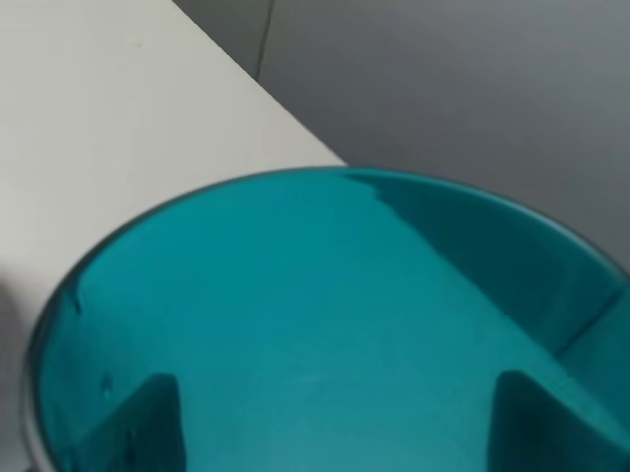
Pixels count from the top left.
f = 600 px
measured distance the surface at x=98, y=33 to the surface at x=18, y=198	151 millimeters
depth of the surface at x=18, y=198	312 millimeters
depth to the surface at x=178, y=52	418 millimeters
the surface at x=178, y=52 to the surface at x=150, y=112 straight line	67 millimeters
